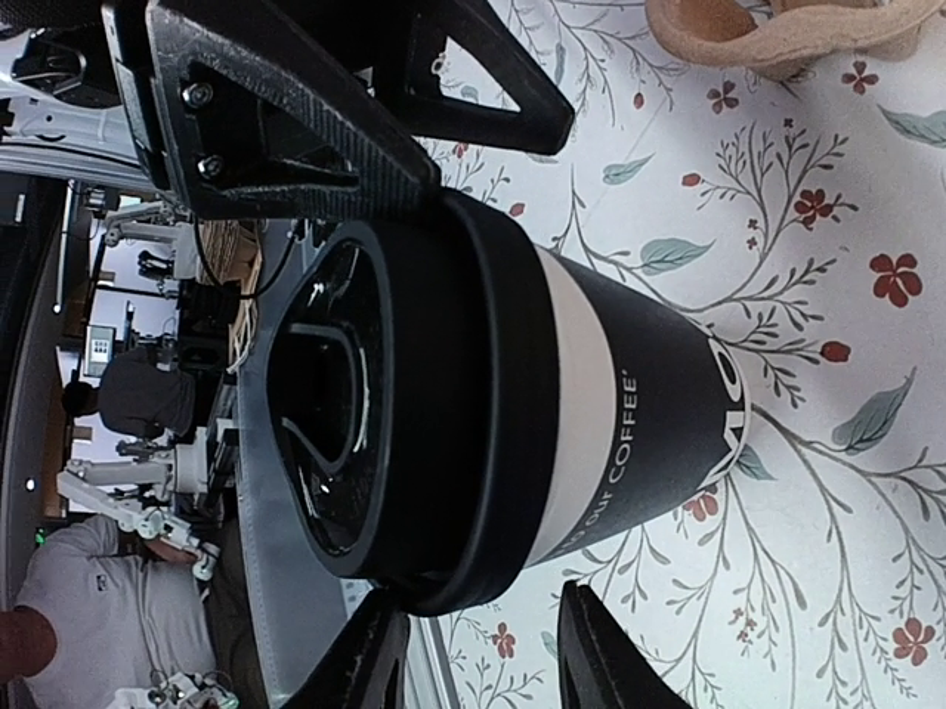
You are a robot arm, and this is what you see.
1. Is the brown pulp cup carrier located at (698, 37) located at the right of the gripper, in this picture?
yes
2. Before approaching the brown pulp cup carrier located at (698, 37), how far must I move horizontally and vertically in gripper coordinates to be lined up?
right 6.5 cm, up 12.0 cm
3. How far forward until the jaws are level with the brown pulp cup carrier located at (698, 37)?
8.5 cm
